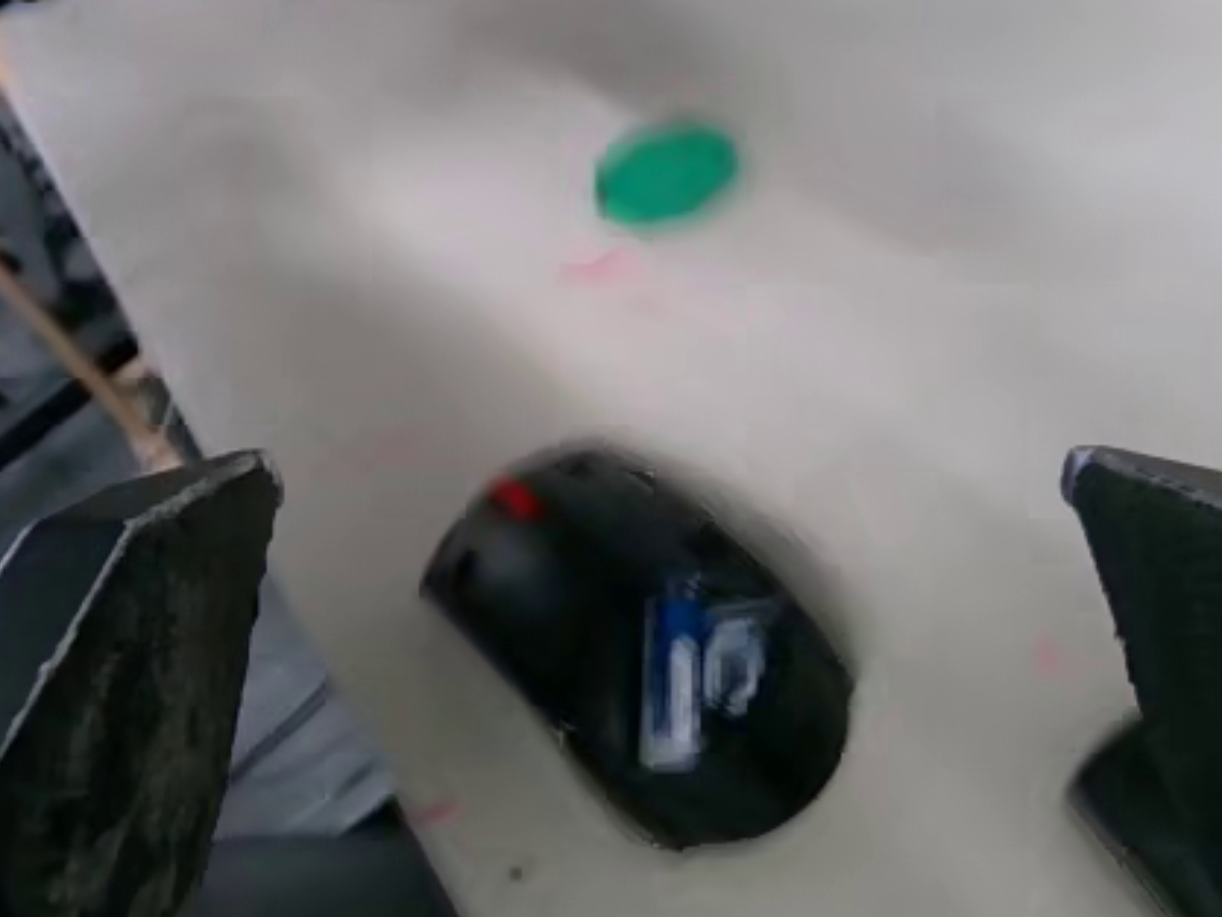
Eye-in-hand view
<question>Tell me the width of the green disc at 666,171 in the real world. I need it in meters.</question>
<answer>Close to 0.044 m.</answer>
